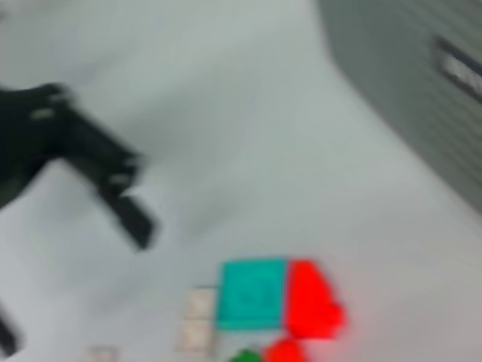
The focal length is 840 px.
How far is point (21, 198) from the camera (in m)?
0.48
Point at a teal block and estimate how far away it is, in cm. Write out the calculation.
Location: (252, 283)
Edges: (250, 330), (253, 259)
Size in the image = √((253 - 250)² + (330 - 259)²) = 71 px
Real size ≈ 3.3 cm
Distance = focal length · real size / size in the image = 840 · 3.3 / 71 = 39.0 cm
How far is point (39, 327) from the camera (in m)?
0.42
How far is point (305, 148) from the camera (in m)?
0.43
